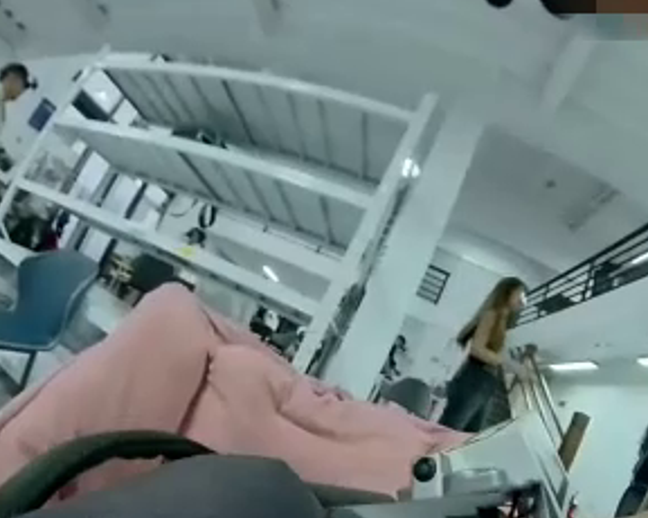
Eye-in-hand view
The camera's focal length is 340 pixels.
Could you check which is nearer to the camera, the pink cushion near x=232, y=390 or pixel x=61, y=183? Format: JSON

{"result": "pink cushion near x=232, y=390"}

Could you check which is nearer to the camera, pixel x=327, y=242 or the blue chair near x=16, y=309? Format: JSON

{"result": "blue chair near x=16, y=309"}

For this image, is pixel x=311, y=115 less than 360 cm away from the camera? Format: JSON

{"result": true}

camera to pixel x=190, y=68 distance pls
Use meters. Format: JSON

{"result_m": 1.64}

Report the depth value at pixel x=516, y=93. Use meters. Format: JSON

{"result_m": 2.01}

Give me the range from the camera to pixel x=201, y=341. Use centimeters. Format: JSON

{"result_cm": 47}

